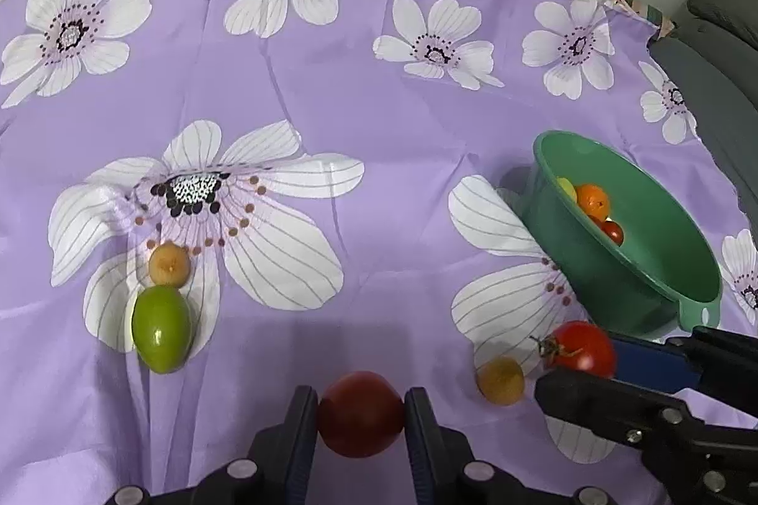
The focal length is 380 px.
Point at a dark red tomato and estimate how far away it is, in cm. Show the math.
Pixel: (359, 416)
Edges: (324, 442), (395, 390)
Apparent span = sqrt((395 - 324)^2 + (442 - 390)^2) = 88 px
True span: about 2.8 cm
Distance = focal length * true span / apparent span = 380 * 2.8 / 88 = 12.1 cm
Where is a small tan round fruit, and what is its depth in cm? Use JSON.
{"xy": [169, 268], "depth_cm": 19.7}
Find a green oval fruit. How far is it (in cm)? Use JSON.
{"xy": [162, 318], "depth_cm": 16.9}
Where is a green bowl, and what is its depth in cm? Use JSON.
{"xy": [655, 285], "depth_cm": 18.2}
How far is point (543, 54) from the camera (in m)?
0.571
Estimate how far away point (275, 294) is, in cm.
22.3
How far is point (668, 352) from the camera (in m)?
0.111
